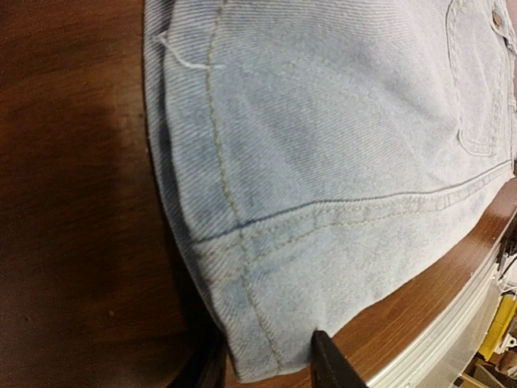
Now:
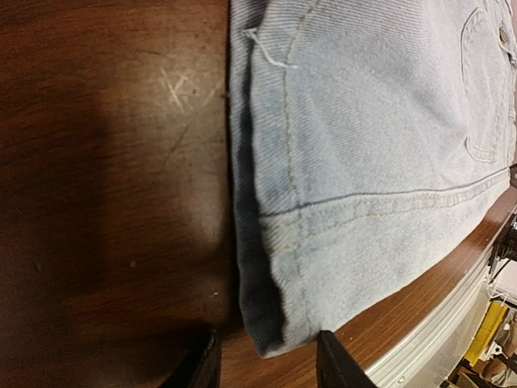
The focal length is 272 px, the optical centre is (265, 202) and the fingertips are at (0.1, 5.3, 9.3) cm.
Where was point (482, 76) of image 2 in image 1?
[474, 62]
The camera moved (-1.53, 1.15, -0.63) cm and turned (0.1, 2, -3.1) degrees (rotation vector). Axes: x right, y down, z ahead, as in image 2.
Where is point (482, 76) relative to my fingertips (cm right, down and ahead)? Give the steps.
Same point in image 1: (474, 62)
Lens distortion: too large to triangulate
Depth by eye ≈ 16.4 cm
Right of the camera ≈ 18.6 cm
Down from the camera ≈ -10.8 cm
Offset = (right, down, depth) - fingertips = (18.6, -10.8, 16.4) - (0.1, 5.3, 9.3) = (18.5, -16.1, 7.1) cm
Would the fingertips close on that exact spot? no
